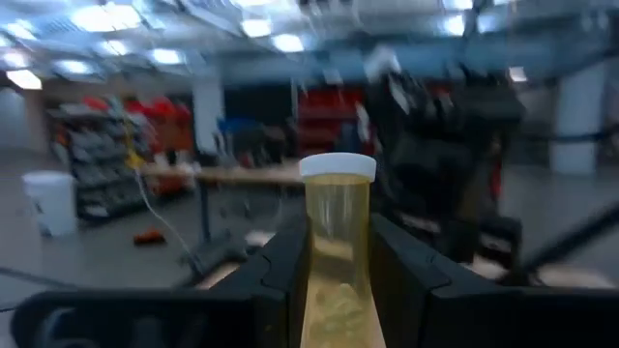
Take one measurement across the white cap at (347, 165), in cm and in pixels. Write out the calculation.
Actual size ~ 2.4 cm
Endpoints: (300, 164), (375, 167)
Apparent size = sqrt((375 - 300)**2 + (167 - 164)**2) = 75 px
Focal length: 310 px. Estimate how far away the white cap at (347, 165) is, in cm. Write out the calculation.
Depth = focal length * actual size / apparent size = 310 * 2.4 / 75 = 9.9 cm
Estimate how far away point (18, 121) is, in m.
4.126
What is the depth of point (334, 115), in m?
4.147
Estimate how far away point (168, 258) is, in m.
2.582
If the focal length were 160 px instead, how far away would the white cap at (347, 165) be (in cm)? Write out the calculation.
Depth = focal length * actual size / apparent size = 160 * 2.4 / 75 = 5.1 cm
